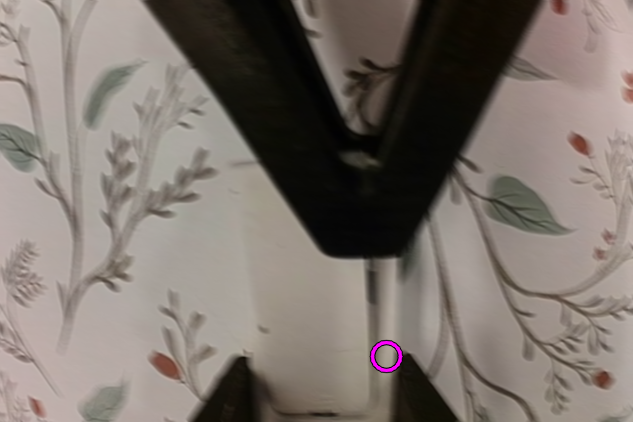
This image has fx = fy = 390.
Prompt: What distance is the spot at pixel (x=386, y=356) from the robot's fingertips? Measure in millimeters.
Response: Close to 22 millimeters.

